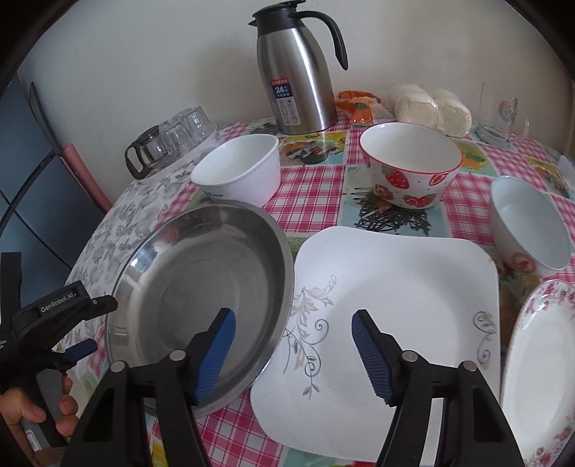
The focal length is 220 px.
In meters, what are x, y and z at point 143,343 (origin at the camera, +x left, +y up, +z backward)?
(0.168, -0.102, -0.193)

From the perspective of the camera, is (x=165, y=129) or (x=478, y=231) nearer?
(x=478, y=231)

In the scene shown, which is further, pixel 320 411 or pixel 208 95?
pixel 208 95

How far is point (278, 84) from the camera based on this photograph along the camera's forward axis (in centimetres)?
30.1

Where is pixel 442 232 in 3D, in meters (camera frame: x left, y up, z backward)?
(-0.151, 0.020, -0.184)

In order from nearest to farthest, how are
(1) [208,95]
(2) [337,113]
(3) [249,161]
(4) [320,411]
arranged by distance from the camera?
(4) [320,411] < (3) [249,161] < (2) [337,113] < (1) [208,95]

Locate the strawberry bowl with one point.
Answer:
(410, 165)

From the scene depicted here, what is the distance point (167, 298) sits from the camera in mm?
223

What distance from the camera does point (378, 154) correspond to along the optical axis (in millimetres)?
229

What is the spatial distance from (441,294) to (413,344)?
46mm

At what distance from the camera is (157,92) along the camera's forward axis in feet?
1.568

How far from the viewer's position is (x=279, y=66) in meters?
0.275

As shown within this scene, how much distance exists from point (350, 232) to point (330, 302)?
5.8cm

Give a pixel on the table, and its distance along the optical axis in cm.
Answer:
(308, 179), 28.0 cm

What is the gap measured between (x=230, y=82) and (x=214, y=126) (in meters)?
0.135

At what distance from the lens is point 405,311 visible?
0.488 ft

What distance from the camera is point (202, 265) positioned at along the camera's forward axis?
9.34 inches

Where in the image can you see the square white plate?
(395, 305)

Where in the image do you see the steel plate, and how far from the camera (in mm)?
(201,287), 220 mm

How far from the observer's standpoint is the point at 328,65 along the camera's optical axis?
36.6cm

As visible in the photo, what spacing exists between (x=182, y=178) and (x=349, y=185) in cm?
33.8
